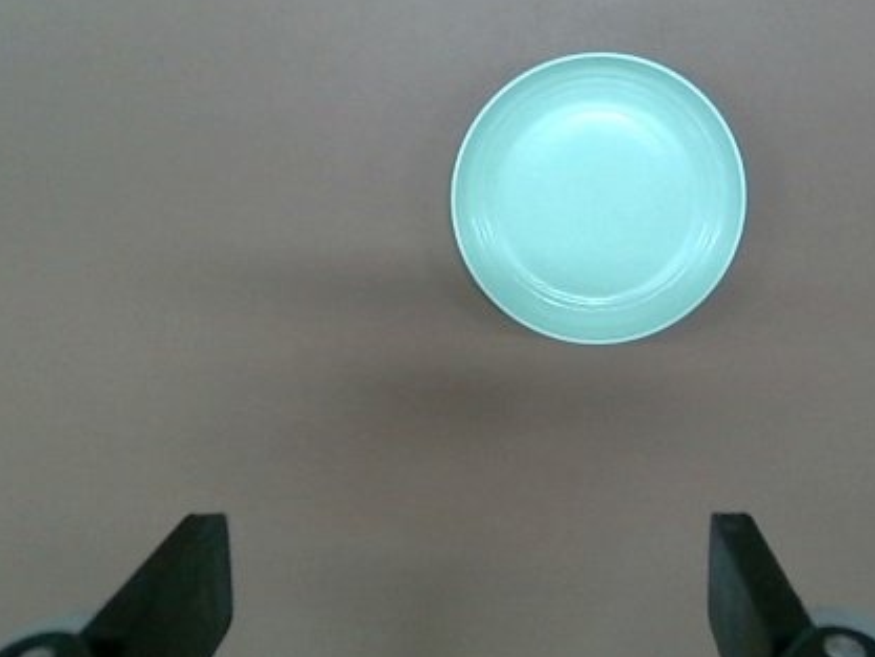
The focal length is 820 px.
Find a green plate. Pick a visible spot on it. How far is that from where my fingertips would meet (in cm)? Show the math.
Where the fingertips would meet: at (471, 530), depth ~ 16.4 cm
Green plate: at (599, 196), depth ~ 56.4 cm
Ahead = object depth - fingertip depth = 56.4 - 16.4 = 40.0 cm
Right of the fingertips ~ 6.3 cm
Down from the fingertips ~ -8.1 cm
Straight-line distance = sqrt(ahead**2 + right**2 + down**2) = sqrt(40.0**2 + 6.3**2 + (-8.1)**2) = 41.3 cm
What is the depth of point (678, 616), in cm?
61.8
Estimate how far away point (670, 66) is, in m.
0.56
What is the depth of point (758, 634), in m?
0.12
